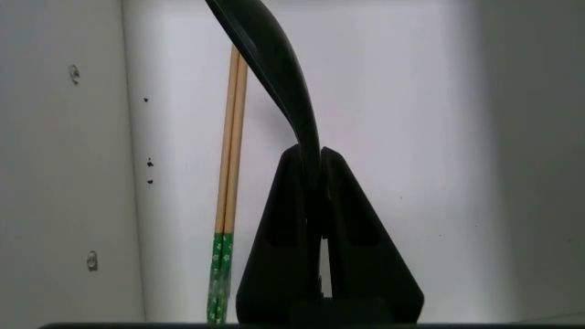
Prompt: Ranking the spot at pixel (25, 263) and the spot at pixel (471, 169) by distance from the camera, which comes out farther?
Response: spot at pixel (471, 169)

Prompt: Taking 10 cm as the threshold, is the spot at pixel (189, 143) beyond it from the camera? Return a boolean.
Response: true

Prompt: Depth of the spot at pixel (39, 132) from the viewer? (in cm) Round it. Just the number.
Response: 13

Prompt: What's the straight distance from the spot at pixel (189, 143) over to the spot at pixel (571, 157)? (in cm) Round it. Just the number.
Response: 31

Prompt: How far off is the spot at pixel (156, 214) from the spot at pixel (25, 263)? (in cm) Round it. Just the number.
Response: 10

